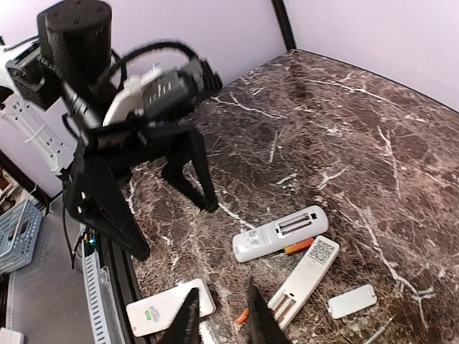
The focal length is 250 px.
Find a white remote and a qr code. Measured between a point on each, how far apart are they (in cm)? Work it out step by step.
White remote: at (308, 222), depth ≈ 32.7 cm
Qr code: at (320, 250), depth ≈ 29.3 cm
Offset across the image ≈ 3.2 cm
Depth offset = 32.7 - 29.3 = 3.4 cm
Straight-line distance = √(offset across the image² + depth offset²) = √(3.2² + 3.4²) = 4.7 cm
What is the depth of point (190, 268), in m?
0.368
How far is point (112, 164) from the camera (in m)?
0.184
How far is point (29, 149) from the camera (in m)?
0.589
